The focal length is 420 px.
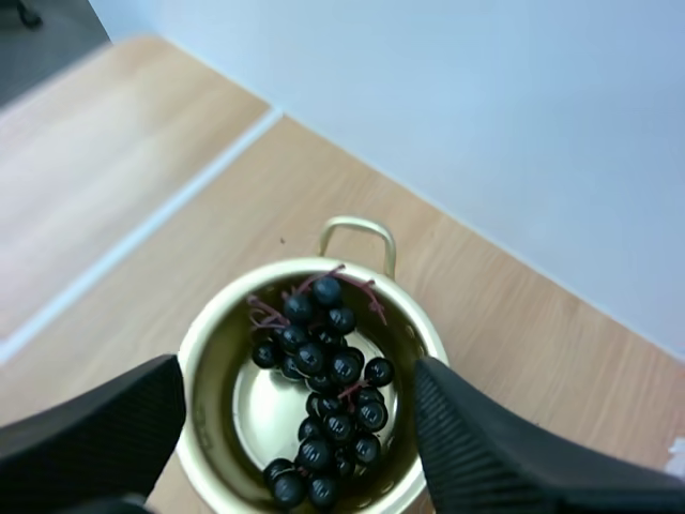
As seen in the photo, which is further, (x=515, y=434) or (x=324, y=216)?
(x=324, y=216)

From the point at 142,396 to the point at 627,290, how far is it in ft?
1.113

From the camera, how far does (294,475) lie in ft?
0.786

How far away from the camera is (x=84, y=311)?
334 mm

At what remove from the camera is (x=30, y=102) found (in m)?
0.433

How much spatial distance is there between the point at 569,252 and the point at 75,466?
0.336m

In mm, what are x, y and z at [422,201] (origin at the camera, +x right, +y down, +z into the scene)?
(70, -55, 388)

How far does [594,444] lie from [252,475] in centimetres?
24.3

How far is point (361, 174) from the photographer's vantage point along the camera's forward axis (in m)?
0.401

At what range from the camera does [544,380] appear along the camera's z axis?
31.8 cm

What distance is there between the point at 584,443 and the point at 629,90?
0.786ft

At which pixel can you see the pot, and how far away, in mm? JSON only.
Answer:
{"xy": [204, 343], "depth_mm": 256}

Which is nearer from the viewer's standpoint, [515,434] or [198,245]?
[515,434]

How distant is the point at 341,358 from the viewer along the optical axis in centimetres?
26.5

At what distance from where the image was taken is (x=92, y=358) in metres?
0.318

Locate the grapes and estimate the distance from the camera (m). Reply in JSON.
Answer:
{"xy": [322, 397], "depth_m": 0.268}

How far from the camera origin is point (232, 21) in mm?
376

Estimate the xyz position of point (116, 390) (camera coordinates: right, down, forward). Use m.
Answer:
(-0.049, 0.027, 0.087)

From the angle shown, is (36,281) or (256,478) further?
(36,281)
